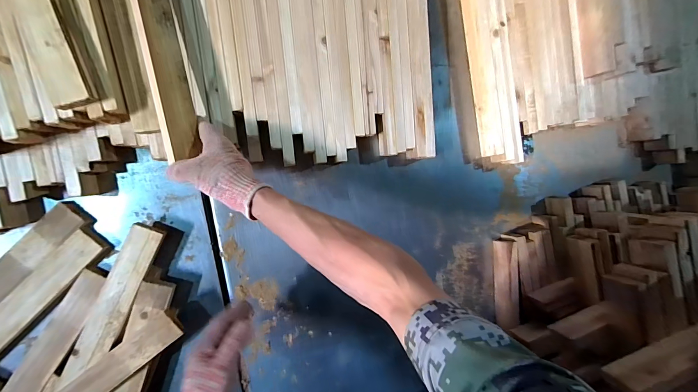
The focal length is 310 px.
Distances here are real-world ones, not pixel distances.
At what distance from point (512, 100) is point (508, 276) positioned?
341mm

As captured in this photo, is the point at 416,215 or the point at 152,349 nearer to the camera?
the point at 152,349

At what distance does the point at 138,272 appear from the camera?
1.683ft

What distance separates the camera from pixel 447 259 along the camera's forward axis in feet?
2.104

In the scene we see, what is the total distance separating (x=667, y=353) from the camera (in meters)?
0.378

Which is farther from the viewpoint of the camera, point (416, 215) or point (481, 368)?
point (416, 215)

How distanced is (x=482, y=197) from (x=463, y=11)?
364mm

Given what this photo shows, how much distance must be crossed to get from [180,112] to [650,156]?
0.950 m

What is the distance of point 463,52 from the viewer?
0.624 m

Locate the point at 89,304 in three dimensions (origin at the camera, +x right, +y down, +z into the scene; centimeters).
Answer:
(-42.5, 17.7, 51.6)

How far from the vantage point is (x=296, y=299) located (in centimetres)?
59.2

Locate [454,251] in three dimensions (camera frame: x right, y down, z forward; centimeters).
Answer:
(21.6, 11.5, 64.4)

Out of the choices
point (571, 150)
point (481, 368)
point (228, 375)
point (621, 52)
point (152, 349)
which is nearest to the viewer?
point (481, 368)

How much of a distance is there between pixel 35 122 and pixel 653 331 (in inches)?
35.30

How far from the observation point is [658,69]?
2.031ft

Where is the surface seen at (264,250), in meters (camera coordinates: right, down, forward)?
(-0.156, 0.101, 0.580)

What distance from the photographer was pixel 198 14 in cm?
49.6

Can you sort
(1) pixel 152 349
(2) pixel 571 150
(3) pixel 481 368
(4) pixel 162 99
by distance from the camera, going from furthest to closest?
(2) pixel 571 150
(1) pixel 152 349
(4) pixel 162 99
(3) pixel 481 368

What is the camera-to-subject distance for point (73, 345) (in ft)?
1.671

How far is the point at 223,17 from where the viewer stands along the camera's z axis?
0.503 meters

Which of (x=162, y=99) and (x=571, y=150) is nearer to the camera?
(x=162, y=99)

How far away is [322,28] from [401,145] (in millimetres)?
239

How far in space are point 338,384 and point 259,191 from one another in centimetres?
43.5
